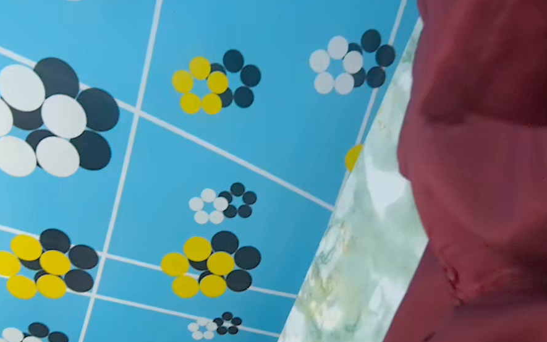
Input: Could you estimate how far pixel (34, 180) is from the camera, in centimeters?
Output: 39.0 cm
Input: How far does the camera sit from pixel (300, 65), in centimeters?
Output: 36.3 cm
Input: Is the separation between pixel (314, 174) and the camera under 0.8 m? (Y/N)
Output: Y
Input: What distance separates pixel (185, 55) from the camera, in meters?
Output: 0.352 m
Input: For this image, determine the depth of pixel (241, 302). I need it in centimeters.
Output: 45.8 cm
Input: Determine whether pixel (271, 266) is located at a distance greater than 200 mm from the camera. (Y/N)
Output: Y
